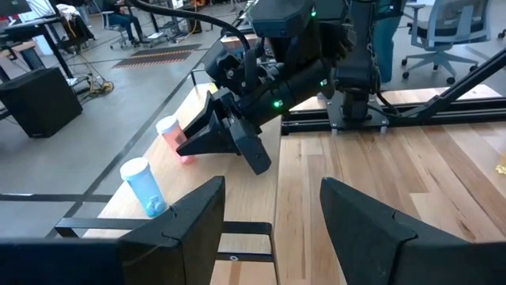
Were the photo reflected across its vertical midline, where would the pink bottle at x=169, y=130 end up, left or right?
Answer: right
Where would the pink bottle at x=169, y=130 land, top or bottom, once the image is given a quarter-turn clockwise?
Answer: top
